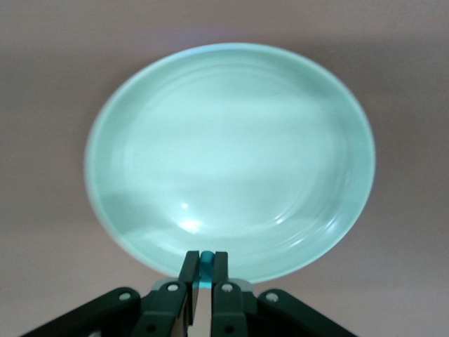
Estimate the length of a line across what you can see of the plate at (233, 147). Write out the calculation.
Actual size ≈ 19.1 cm
Edge pixels: (86, 148), (373, 173)
Size in the image = √((373 − 86)² + (173 − 148)²) = 288 px
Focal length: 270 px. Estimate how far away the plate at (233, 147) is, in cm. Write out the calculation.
Distance from the camera = focal length × actual size / size in the image = 270 × 19.1 / 288 = 17.9 cm
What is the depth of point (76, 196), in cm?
22.4
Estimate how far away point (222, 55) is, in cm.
15.6
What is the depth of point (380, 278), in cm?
28.1
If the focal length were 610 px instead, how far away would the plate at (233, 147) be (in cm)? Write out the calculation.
Distance from the camera = focal length × actual size / size in the image = 610 × 19.1 / 288 = 40.5 cm
